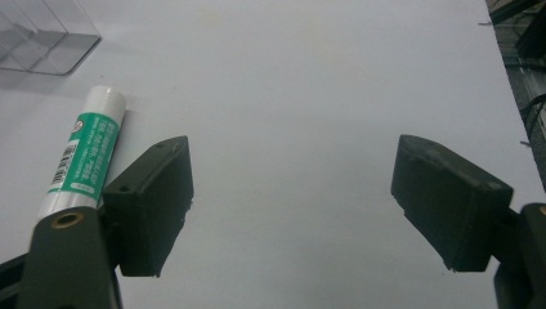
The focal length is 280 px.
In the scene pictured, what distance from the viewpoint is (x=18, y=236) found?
16.6 cm

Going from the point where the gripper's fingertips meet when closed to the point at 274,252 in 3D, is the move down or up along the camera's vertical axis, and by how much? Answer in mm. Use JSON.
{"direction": "down", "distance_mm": 45}

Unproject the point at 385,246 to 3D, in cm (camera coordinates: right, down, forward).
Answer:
(5.8, 4.8, 14.4)

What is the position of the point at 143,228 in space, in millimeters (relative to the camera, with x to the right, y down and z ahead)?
(-32, 18, 69)

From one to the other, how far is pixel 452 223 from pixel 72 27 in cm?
31.5

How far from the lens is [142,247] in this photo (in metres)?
0.07

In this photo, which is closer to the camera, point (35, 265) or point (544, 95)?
point (35, 265)

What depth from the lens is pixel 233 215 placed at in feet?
0.53

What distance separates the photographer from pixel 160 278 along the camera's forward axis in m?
0.14

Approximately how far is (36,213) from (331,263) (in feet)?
0.59

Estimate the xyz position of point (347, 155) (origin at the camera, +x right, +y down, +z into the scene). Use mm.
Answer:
(47, 1, 176)

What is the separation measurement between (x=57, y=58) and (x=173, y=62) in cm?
10.9

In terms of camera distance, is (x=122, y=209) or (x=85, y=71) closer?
(x=122, y=209)

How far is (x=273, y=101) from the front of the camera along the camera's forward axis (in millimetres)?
207

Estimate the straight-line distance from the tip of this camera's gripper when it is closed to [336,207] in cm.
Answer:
5.8

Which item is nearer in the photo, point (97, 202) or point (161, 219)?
point (161, 219)

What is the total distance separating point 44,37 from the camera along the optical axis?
0.23 m

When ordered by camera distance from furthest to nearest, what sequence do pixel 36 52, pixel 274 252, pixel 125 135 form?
pixel 36 52 → pixel 125 135 → pixel 274 252

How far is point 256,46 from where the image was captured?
9.59 inches

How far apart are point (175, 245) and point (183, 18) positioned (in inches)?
8.99

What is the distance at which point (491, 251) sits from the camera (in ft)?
0.23

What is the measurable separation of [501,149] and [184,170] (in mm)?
184

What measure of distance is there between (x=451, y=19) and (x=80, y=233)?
297 millimetres

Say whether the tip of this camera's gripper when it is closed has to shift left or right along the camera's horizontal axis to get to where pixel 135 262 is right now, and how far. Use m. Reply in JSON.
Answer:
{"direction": "left", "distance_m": 0.044}

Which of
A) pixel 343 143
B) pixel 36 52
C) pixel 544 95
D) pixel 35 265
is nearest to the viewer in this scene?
pixel 35 265

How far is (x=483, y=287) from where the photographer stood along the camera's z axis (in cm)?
13.0

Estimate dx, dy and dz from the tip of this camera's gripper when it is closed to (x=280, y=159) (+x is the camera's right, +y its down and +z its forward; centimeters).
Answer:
(-0.4, -0.4, 6.7)
